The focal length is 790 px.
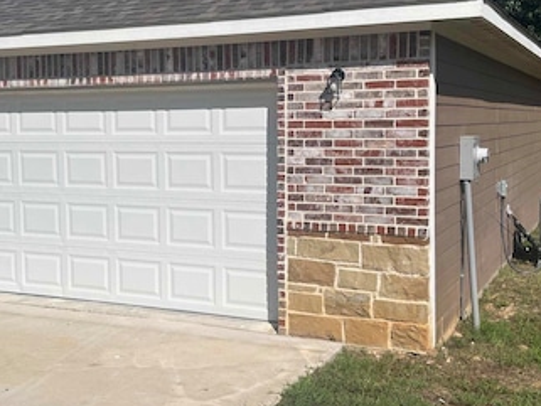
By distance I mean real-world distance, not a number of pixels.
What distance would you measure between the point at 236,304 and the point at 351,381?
1816 mm

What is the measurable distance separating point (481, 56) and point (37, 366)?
17.3 feet

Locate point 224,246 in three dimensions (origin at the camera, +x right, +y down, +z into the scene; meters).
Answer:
(-0.41, 0.39, 7.12)

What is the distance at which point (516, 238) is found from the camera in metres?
11.6

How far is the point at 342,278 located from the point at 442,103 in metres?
1.63

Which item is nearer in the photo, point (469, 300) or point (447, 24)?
point (447, 24)

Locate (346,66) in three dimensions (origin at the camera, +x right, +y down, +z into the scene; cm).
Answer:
(60, -109, 633)

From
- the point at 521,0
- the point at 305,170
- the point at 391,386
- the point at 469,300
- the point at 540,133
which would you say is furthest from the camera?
the point at 521,0

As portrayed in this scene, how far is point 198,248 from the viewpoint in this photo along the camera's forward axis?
23.7 feet

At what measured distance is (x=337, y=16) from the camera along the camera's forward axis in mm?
5996

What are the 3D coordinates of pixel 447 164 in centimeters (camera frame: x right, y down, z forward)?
(148, -33, 682)

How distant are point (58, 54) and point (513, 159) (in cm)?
652

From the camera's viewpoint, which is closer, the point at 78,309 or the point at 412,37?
the point at 412,37

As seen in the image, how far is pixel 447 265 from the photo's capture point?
693cm

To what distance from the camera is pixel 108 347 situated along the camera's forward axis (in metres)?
6.35

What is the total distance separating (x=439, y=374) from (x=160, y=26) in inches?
138

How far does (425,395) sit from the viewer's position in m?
5.45

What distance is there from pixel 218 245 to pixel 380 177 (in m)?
1.67

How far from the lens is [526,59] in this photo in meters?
10.3

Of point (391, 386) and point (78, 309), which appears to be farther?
point (78, 309)

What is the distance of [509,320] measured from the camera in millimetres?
7511

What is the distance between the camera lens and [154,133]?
7292 millimetres

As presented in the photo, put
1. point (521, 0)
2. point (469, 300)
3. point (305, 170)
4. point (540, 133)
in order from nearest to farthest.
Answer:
point (305, 170)
point (469, 300)
point (540, 133)
point (521, 0)
